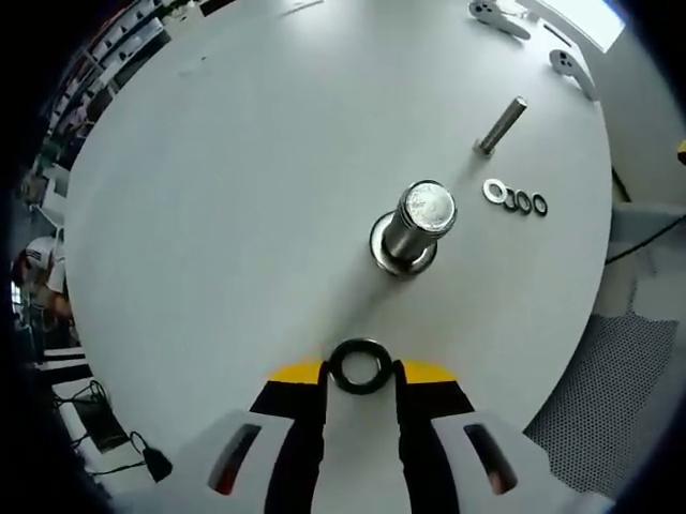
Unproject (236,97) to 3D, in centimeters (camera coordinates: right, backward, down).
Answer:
(-12.2, -15.8, -16.4)

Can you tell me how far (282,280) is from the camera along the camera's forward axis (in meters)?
0.13

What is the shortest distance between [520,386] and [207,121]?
360 millimetres

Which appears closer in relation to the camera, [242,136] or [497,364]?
[497,364]

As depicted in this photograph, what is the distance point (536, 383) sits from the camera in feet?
0.39

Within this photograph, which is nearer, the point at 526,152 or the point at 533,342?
the point at 533,342

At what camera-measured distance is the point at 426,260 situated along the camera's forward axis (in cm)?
12.8

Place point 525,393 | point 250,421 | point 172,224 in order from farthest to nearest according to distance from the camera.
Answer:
point 172,224 > point 525,393 > point 250,421

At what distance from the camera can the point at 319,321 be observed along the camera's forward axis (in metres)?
0.13

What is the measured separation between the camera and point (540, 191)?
13.9 centimetres

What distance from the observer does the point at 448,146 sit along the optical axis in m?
0.14

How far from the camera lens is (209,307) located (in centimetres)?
13.2

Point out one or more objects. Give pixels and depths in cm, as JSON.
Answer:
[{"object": "thinner bolt", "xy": [502, 124], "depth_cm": 10.7}, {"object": "black washer", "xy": [359, 346], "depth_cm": 12.4}, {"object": "thick steel stud", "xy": [415, 222], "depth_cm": 7.1}, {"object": "white table", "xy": [213, 215], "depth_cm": 14.0}]

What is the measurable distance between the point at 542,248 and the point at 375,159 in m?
0.14

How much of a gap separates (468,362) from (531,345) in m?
0.06

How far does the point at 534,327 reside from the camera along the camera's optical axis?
4.96 inches

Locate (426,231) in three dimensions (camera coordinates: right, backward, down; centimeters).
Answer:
(2.2, -7.1, -1.0)

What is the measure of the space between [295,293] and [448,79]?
23.7cm
